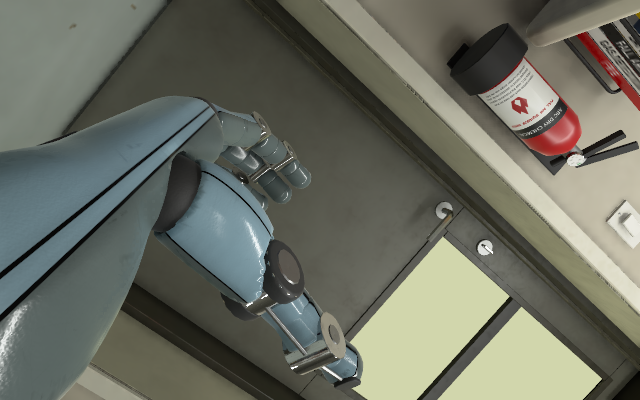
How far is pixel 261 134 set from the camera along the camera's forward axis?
0.661ft

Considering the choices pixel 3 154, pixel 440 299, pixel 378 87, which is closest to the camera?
pixel 3 154

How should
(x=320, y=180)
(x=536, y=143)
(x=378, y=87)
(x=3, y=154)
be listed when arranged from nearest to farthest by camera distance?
1. (x=3, y=154)
2. (x=536, y=143)
3. (x=378, y=87)
4. (x=320, y=180)

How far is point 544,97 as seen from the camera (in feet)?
2.215

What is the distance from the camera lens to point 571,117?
0.693 metres

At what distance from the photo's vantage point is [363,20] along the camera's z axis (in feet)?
2.339

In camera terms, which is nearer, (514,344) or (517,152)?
(517,152)

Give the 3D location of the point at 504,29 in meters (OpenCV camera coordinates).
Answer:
(0.340, -0.314, 0.643)

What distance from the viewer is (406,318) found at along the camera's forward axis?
1209 millimetres

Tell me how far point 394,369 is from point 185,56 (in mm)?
1218

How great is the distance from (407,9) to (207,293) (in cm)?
94.9

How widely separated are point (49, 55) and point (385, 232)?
3.172 ft

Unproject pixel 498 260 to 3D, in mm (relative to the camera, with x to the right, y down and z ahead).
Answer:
(614, 208, 1200)

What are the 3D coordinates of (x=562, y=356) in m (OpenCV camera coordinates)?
(0.915, 0.590, 1.315)

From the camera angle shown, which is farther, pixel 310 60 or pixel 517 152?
pixel 310 60

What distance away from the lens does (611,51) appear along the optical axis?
0.699 meters

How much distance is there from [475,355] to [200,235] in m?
1.395

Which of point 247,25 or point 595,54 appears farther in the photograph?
point 247,25

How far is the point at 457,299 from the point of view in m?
1.221

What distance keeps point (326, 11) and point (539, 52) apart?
48.7 centimetres

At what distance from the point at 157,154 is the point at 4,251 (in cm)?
4.7

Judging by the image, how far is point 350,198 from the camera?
1.101 metres

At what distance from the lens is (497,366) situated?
128.7 centimetres
